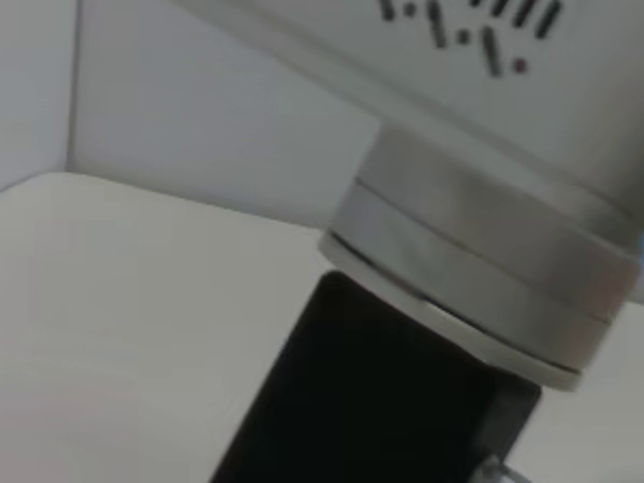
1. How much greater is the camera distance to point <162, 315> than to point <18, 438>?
about 133 mm
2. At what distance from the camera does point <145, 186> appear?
about 840 mm
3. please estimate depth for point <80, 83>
about 830 mm
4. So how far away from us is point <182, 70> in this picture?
about 811 mm
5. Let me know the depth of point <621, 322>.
about 743 mm
